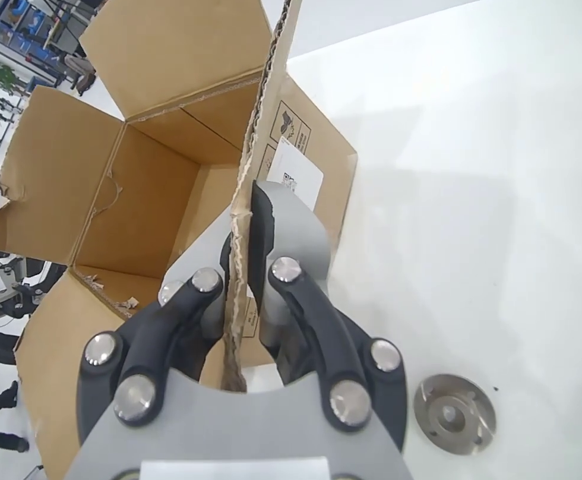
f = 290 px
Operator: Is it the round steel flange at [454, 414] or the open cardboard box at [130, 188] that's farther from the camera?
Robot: open cardboard box
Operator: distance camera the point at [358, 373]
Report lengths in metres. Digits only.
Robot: 0.067
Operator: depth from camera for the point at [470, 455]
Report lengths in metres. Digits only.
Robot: 0.230
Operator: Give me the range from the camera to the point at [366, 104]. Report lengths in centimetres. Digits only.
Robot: 34.2
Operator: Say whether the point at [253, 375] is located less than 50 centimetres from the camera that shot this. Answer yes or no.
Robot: Yes.
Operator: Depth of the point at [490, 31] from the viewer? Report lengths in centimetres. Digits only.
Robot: 27.9
